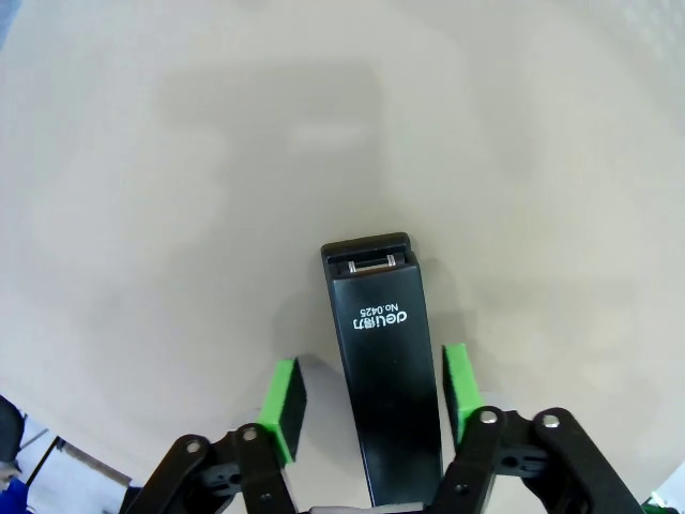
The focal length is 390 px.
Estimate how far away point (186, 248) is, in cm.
14.2
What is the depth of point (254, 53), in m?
0.12
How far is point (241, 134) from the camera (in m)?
0.13
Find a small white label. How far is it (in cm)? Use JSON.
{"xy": [379, 316], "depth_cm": 11.3}
